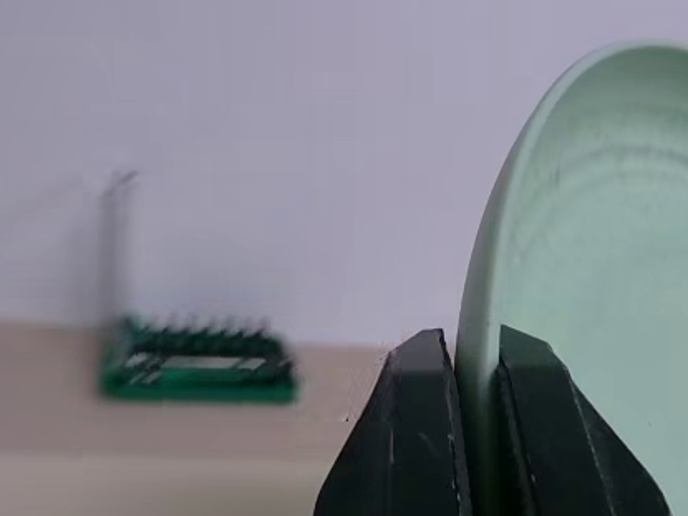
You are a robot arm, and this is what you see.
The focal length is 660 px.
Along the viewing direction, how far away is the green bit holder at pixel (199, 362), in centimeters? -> The camera is 55.9 centimeters from the green bit holder at pixel (199, 362).
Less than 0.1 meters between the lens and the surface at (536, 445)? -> yes
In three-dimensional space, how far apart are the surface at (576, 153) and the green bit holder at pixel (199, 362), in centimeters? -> Approximately 46.6 centimeters.
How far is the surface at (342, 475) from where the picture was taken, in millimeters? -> Estimated at 67 millimeters.
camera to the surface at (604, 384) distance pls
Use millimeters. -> About 127 millimeters from the camera.
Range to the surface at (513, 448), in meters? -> The surface at (513, 448) sits about 0.066 meters away.
